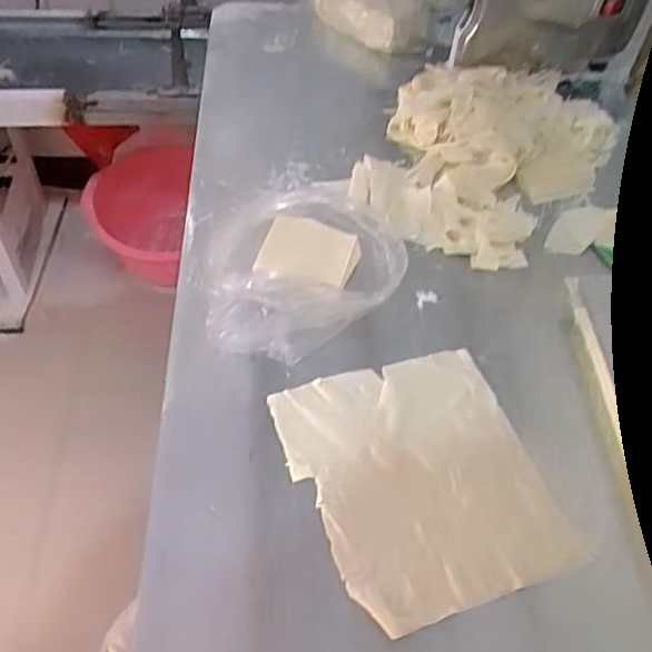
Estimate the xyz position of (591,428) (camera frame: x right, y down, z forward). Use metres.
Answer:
(0.240, 0.093, 0.593)

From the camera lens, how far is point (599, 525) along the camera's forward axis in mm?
535

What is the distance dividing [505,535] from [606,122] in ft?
1.952

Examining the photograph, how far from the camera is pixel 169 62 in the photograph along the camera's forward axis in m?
1.554

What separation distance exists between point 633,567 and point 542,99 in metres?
0.594

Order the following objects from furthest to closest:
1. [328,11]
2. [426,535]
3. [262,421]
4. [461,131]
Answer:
[328,11], [461,131], [262,421], [426,535]

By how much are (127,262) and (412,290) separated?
1.122 meters

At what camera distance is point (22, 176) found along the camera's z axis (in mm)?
1825

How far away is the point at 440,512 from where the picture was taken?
20.74 inches

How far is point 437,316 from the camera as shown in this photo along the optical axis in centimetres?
66.8

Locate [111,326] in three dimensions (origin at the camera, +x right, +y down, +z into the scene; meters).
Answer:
(-0.522, 0.001, 1.594)

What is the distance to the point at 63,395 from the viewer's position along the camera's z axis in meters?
1.528

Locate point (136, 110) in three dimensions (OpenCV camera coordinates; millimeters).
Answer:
(-379, -430, 1307)

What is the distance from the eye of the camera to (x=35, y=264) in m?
1.873

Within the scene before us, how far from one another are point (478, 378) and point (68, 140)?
1.554 m

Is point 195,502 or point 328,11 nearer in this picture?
point 195,502

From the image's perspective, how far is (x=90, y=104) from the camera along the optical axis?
127.8cm

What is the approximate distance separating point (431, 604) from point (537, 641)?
3.18 inches

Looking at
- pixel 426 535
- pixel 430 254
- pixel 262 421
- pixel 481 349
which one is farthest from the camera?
pixel 430 254

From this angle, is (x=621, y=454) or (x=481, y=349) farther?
(x=481, y=349)

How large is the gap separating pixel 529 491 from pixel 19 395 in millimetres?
1329

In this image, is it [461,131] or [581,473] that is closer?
[581,473]

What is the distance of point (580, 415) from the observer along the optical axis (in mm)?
599
